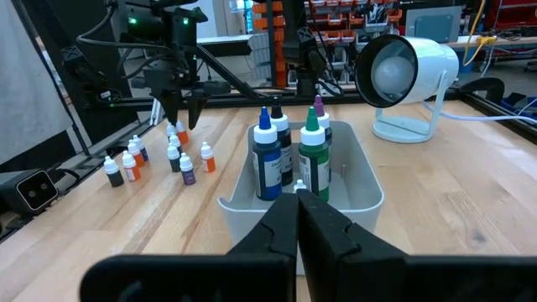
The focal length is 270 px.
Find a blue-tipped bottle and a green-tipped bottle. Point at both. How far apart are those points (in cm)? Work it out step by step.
Blue-tipped bottle: at (267, 147), depth ≈ 31.3 cm
Green-tipped bottle: at (314, 145), depth ≈ 29.9 cm
Offset across the image ≈ 5.2 cm
Depth offset = 31.3 − 29.9 = 1.4 cm
Distance = √(offset across the image² + depth offset²) = √(5.2² + 1.4²) = 5.4 cm
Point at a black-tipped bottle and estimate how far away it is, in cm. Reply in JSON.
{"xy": [278, 117], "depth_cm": 34.0}
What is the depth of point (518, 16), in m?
3.17
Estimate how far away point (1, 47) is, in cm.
175.9
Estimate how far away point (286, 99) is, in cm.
70.2
